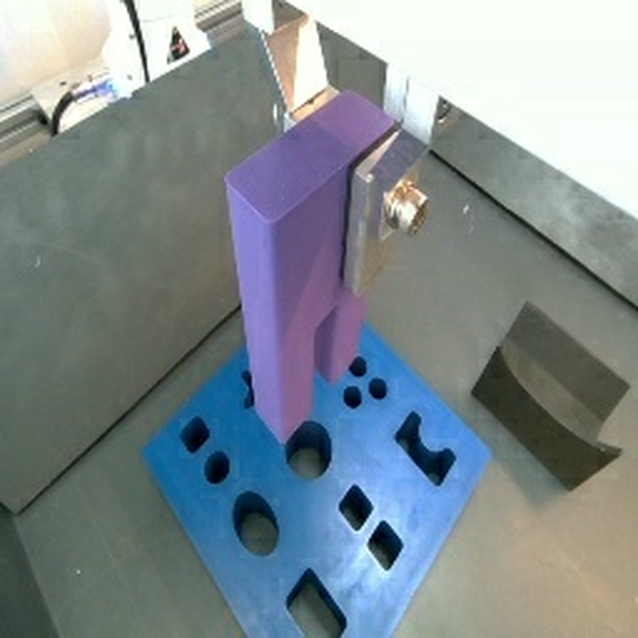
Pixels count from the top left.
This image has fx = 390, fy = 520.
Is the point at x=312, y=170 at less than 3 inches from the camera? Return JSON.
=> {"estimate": false}
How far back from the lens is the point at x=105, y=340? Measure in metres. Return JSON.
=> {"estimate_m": 0.369}
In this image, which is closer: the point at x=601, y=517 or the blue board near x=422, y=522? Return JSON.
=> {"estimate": "blue board near x=422, y=522"}
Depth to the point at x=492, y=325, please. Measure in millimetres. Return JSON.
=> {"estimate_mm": 480}
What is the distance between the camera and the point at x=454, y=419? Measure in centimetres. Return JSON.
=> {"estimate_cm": 37.1}
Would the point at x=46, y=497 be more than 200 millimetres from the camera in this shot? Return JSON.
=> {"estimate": true}
